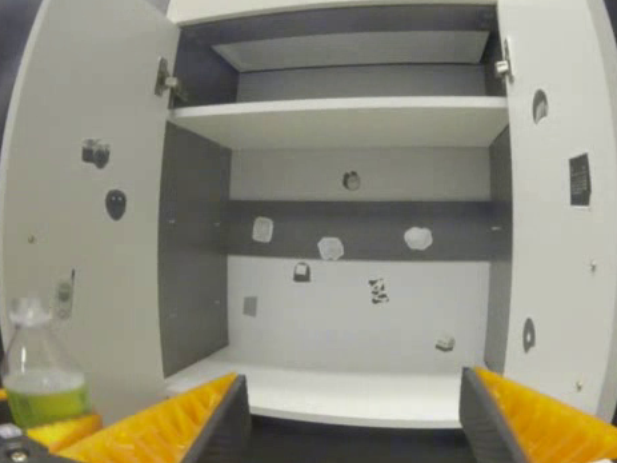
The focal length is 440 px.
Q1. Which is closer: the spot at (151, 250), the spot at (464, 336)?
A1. the spot at (151, 250)

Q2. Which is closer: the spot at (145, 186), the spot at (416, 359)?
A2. the spot at (145, 186)

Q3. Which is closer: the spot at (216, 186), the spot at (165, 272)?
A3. the spot at (165, 272)

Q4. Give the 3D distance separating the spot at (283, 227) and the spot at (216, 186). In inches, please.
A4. 6.1 inches

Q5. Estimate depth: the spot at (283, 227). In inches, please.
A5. 32.0 inches

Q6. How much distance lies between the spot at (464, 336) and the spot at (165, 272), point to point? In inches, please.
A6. 21.2 inches

